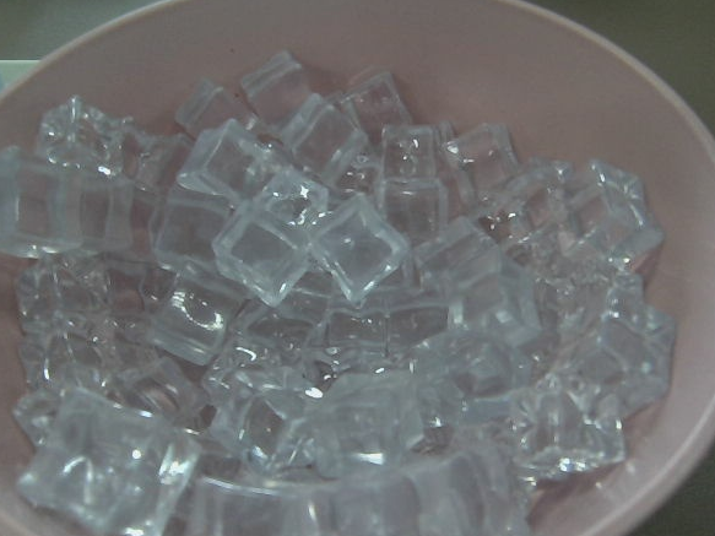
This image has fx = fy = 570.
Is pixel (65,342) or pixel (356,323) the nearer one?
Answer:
pixel (65,342)
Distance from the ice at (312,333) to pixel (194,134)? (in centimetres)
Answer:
8.4
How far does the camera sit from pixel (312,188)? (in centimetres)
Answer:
19.2
